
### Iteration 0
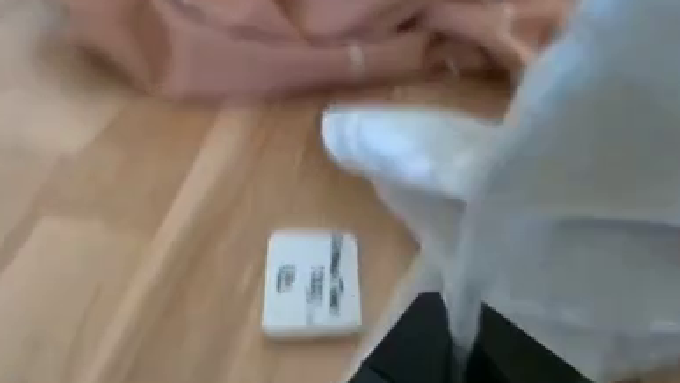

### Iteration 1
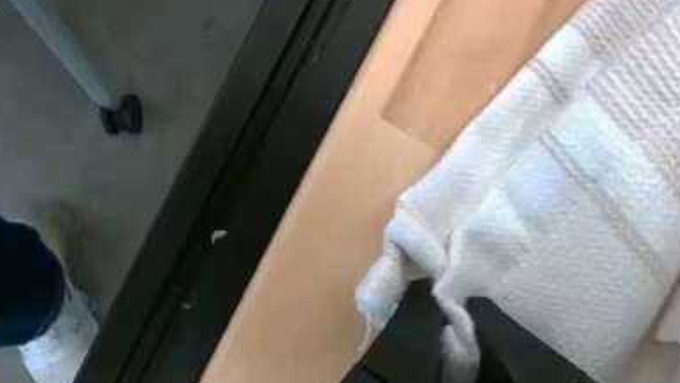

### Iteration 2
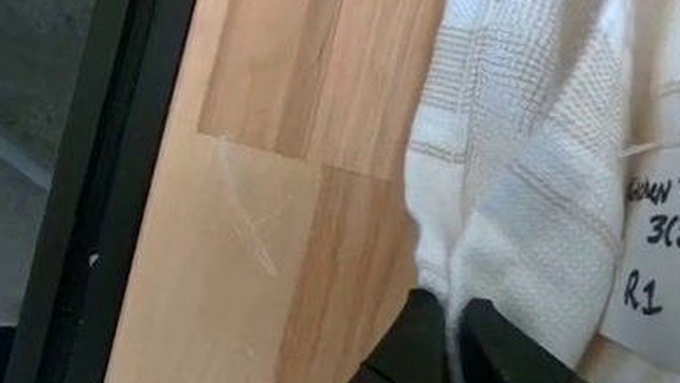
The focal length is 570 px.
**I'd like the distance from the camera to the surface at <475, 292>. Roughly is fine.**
11 centimeters

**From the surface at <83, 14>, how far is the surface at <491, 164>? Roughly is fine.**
99 centimeters

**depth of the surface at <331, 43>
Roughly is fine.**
14 centimeters

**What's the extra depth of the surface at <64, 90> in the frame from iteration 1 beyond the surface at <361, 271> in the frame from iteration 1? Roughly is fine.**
80 centimeters

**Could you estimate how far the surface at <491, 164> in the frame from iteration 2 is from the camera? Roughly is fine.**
12 centimeters

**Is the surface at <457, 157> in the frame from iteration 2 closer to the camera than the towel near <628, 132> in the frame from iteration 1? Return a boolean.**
false

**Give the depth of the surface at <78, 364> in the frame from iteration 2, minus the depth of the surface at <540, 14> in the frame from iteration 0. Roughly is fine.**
-17 centimeters

